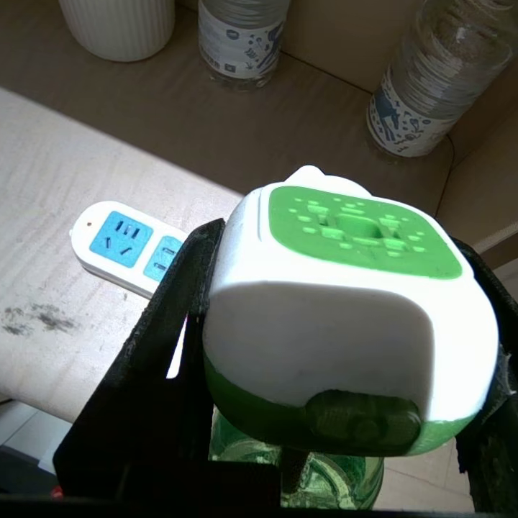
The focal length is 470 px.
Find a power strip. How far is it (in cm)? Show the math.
Pixel: (126, 243)
Opposite edges: (106, 279), (138, 211)
Size in pixels = √((138 − 106)² + (279 − 211)²) = 75 px
Real size ≈ 5.5 cm
Depth = focal length × real size / size in pixels = 470 × 5.5 / 75 = 34.5 cm
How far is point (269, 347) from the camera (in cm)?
7.0
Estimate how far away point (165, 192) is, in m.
0.383
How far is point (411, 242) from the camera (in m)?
0.085
